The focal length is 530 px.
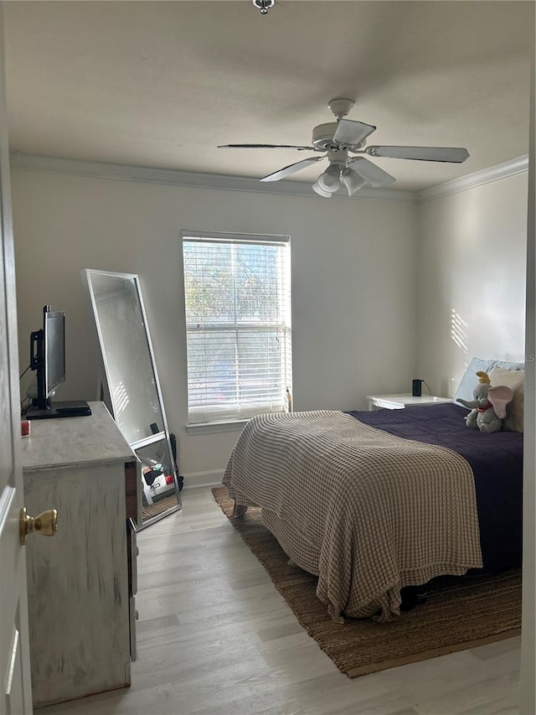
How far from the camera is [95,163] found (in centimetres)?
385

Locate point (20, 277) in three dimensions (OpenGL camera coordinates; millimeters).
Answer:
(-1740, 565, -3744)

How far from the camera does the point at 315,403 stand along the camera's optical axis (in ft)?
15.5

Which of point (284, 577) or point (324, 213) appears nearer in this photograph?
point (284, 577)

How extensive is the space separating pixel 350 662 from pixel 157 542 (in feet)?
5.04

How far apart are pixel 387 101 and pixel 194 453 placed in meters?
2.90

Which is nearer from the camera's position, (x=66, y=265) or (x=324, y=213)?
(x=66, y=265)

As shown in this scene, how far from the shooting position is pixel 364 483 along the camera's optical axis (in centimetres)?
229

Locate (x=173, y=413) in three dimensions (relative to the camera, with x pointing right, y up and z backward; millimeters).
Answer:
(-753, -449, -4258)

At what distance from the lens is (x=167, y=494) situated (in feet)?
12.9

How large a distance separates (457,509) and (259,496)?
3.69 ft

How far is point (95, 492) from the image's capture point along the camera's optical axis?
1.90m

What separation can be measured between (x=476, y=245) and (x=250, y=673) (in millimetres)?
3585

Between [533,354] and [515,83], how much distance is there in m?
2.23

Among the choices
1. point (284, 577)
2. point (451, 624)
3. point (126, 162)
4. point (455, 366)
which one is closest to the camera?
point (451, 624)

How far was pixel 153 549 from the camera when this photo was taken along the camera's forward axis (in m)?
3.12

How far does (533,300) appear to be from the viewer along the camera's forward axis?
90 centimetres

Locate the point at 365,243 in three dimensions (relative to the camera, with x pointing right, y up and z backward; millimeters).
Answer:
(884, 1032, -4824)

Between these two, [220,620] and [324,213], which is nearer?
[220,620]

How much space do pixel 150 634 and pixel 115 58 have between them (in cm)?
247

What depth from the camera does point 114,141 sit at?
133 inches

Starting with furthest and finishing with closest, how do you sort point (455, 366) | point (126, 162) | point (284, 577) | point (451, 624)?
point (455, 366) > point (126, 162) > point (284, 577) > point (451, 624)

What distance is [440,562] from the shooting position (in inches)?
93.7
